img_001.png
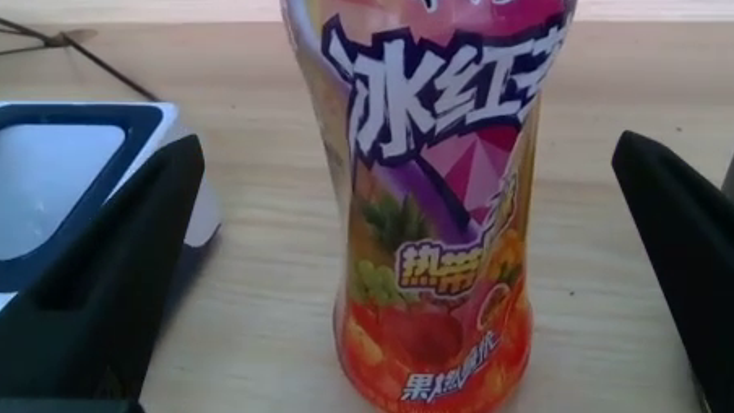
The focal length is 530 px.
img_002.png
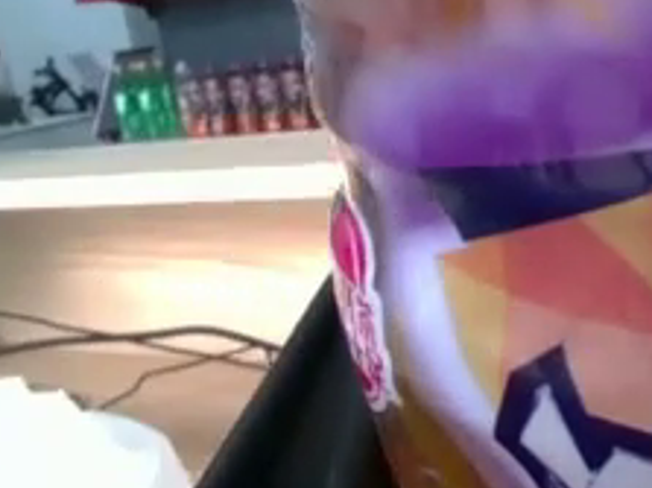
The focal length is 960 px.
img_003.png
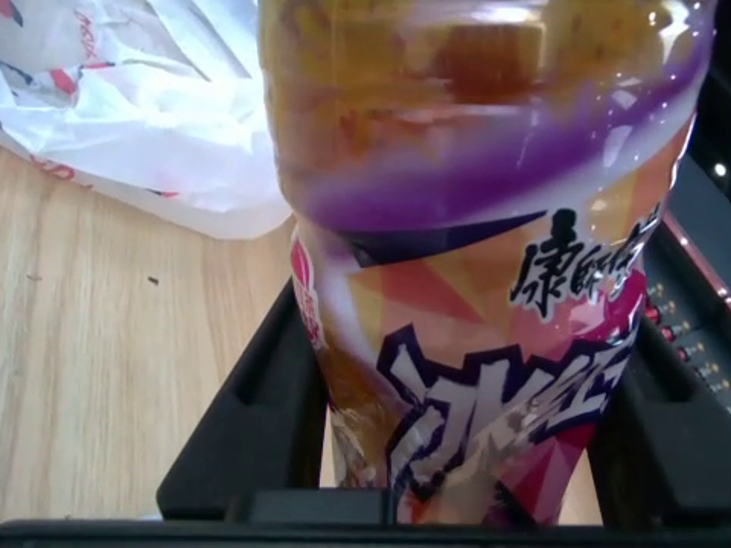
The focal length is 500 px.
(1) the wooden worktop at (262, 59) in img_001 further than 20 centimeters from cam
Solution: Yes.
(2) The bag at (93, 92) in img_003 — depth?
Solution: 26.4 centimeters.
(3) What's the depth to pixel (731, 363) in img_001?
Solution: 8.4 centimeters.
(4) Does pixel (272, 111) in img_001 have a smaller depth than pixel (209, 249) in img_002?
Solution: Yes.
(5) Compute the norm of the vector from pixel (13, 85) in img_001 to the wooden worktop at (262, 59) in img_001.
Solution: 20.0 centimeters.
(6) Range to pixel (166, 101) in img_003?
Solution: 28.8 centimeters.
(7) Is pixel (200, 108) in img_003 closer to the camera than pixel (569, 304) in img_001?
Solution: No.
